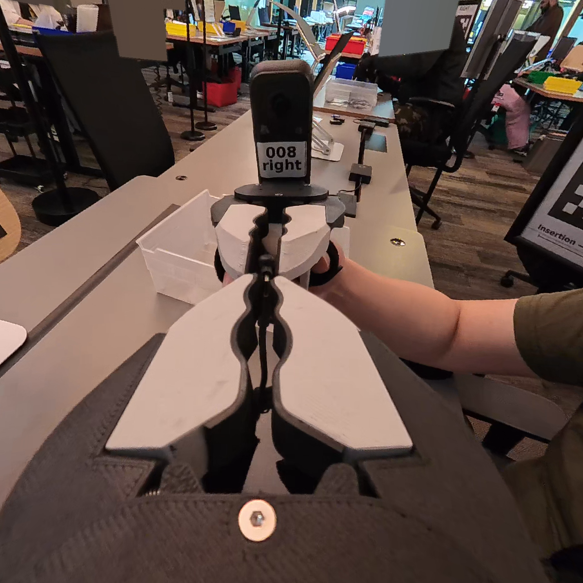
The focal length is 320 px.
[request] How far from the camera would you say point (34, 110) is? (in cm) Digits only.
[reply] 153.0
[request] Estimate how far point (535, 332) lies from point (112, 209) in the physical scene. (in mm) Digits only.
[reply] 778
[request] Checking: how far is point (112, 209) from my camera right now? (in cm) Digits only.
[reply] 68.4
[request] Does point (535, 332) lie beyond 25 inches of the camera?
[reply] No.
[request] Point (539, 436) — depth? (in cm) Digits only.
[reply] 55.4
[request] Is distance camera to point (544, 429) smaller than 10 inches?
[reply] No.
